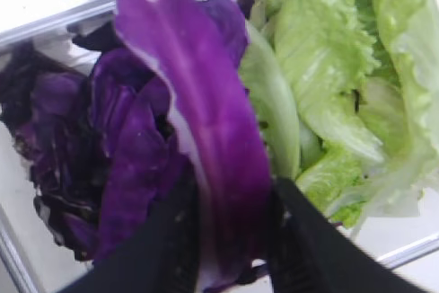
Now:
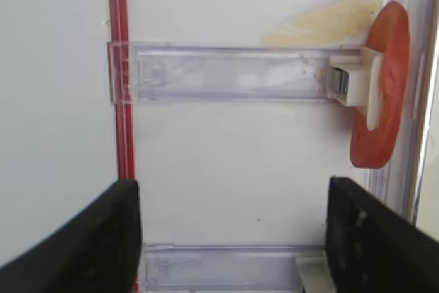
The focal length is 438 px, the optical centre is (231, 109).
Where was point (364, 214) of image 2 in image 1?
on the gripper
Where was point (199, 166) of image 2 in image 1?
out of view
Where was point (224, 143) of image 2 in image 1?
out of view
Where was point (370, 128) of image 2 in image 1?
out of view
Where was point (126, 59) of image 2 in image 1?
out of view
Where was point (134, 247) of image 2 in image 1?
on the gripper
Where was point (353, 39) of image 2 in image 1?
out of view
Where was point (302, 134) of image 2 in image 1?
out of view
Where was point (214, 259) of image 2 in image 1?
out of view
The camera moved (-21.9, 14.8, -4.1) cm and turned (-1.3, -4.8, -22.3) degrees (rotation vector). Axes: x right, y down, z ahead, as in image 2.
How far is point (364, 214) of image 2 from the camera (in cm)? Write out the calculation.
Same point in image 1: it moves with the camera, so can't triangulate
Depth ~ 9.5 cm
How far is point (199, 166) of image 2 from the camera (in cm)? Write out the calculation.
Same point in image 1: out of view, so can't triangulate
Depth ~ 29.3 cm
